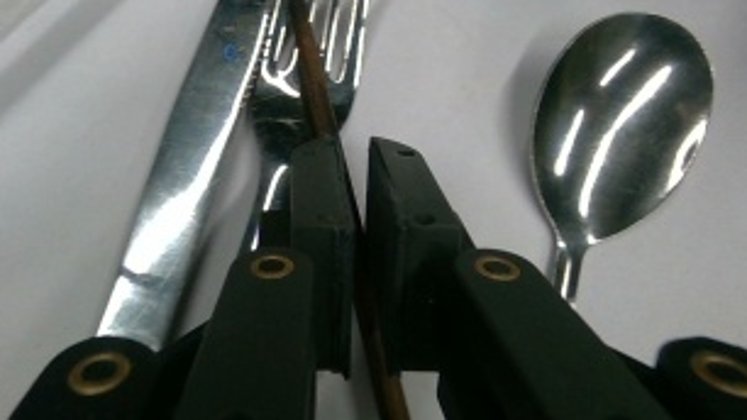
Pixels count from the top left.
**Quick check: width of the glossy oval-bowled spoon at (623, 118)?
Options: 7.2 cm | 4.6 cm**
4.6 cm

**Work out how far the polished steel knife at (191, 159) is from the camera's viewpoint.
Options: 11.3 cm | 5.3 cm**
11.3 cm

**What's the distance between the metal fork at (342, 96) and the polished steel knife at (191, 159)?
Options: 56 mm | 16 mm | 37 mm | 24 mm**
37 mm

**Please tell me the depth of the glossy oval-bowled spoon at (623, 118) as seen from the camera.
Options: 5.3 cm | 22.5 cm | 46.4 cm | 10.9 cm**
10.9 cm

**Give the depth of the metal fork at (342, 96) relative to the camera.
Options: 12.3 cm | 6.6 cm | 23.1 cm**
12.3 cm

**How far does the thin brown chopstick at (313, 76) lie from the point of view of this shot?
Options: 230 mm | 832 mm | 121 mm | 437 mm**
121 mm

